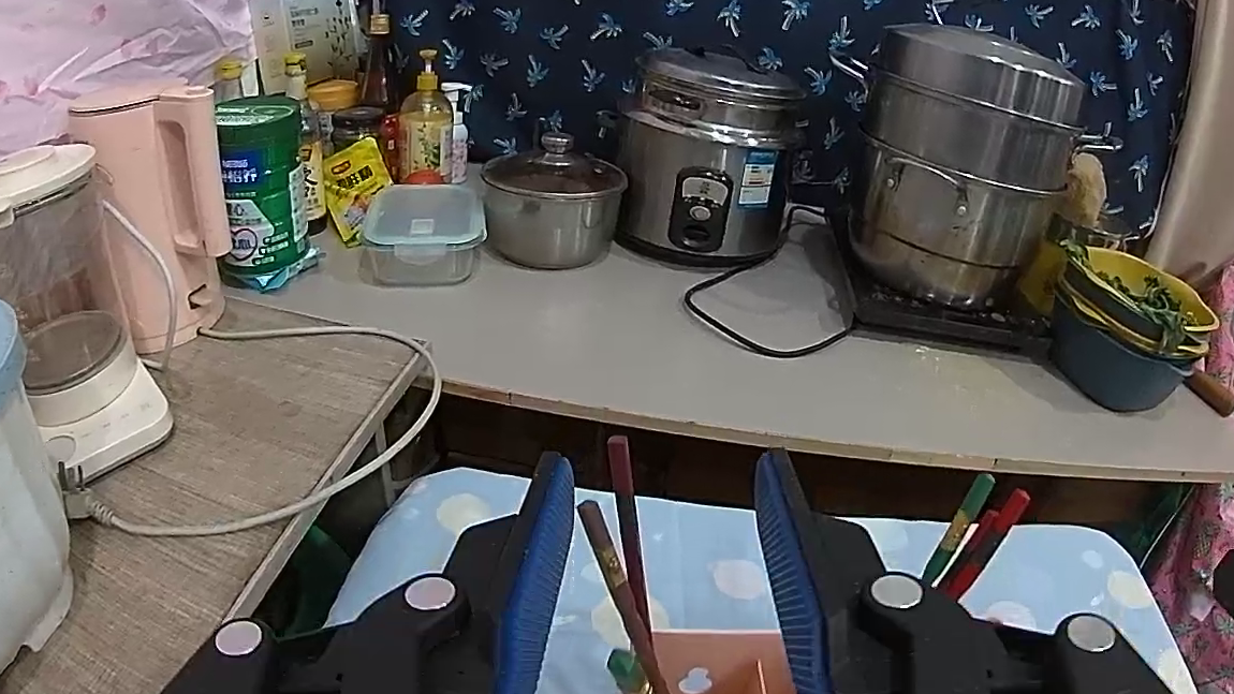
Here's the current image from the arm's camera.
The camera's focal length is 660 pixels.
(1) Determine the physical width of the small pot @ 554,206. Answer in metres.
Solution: 0.174 metres
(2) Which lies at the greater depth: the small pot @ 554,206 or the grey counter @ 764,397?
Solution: The small pot
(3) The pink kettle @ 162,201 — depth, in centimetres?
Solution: 45.8 centimetres
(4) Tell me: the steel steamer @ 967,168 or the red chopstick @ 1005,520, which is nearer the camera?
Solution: The red chopstick
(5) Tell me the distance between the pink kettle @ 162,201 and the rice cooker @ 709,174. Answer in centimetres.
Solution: 61.3 centimetres
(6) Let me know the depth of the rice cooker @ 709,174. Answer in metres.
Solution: 0.804 metres
